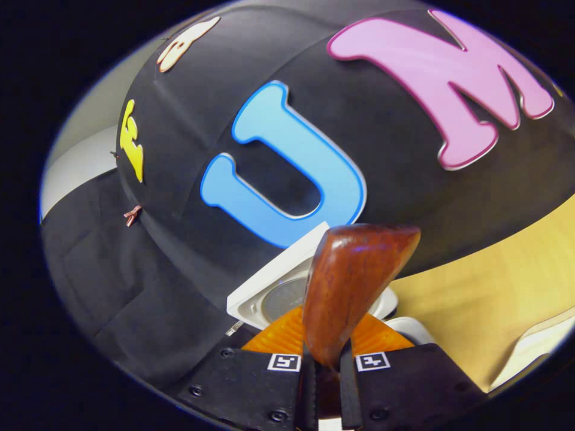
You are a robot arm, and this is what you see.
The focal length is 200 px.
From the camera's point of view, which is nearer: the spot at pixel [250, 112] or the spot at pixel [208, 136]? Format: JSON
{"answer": "spot at pixel [250, 112]"}
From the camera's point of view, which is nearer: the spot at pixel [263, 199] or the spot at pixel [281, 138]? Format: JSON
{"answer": "spot at pixel [281, 138]"}
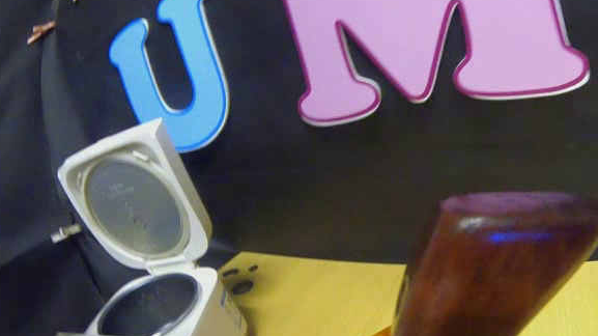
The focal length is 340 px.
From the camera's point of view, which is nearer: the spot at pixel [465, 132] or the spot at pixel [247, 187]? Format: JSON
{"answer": "spot at pixel [465, 132]"}
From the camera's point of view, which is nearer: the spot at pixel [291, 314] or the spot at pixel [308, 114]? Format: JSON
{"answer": "spot at pixel [308, 114]"}
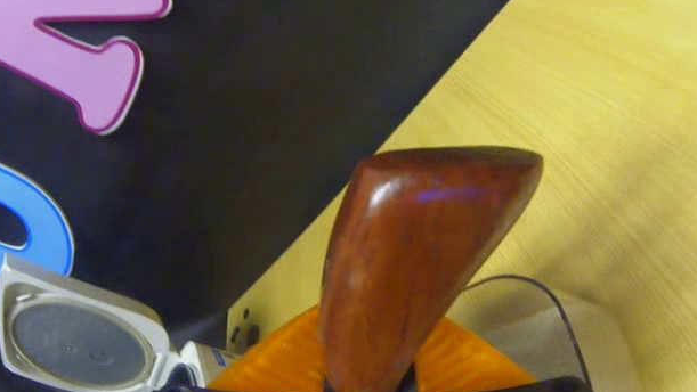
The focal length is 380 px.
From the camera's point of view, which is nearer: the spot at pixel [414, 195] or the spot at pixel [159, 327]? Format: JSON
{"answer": "spot at pixel [414, 195]"}
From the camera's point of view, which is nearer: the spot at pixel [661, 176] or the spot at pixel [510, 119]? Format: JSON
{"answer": "spot at pixel [661, 176]"}
